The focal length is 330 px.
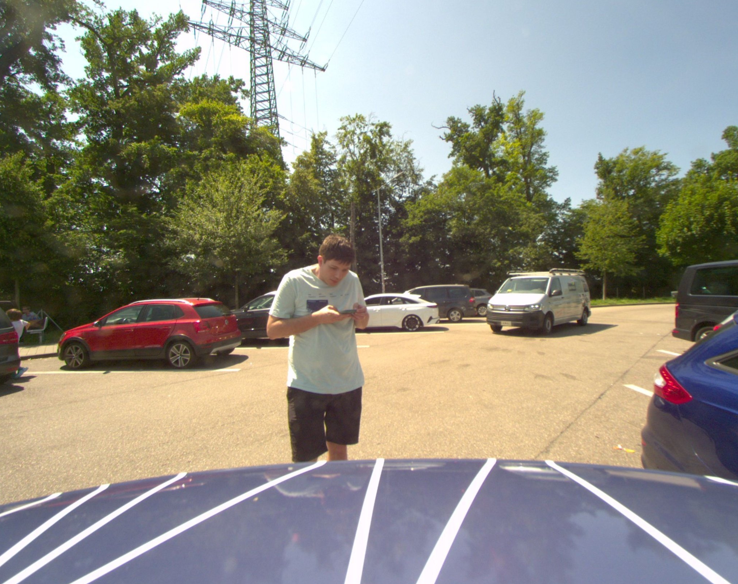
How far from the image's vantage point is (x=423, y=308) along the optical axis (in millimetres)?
11914

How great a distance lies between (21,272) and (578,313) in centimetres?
2020

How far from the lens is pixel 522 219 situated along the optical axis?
1095 inches

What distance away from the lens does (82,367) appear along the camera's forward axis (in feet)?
23.8

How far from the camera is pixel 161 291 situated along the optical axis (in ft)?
67.7

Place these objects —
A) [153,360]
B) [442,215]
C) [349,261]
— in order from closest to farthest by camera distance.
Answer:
[153,360] < [349,261] < [442,215]

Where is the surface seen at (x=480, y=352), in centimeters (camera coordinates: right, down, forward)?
(287, 155, 833)

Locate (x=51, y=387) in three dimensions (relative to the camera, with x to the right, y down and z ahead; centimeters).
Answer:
(-606, 184, 656)

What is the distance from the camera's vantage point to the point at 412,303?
1207cm

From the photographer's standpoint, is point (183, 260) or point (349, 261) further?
point (349, 261)

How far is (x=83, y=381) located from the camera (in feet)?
22.5

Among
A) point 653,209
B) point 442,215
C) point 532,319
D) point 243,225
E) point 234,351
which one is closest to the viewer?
point 234,351

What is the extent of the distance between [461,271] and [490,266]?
9.10ft

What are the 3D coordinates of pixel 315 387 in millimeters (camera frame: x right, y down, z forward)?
(-292, 530, 1842)

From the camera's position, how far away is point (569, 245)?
33319 mm

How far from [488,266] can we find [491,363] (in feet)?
66.9

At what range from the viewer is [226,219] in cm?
1749

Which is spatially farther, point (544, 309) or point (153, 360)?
point (544, 309)

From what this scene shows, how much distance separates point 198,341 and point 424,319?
24.1ft

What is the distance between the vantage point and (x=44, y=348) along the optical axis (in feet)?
35.7

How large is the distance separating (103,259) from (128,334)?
18.7 m

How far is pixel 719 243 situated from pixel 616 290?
12.5m

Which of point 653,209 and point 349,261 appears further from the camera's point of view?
point 653,209
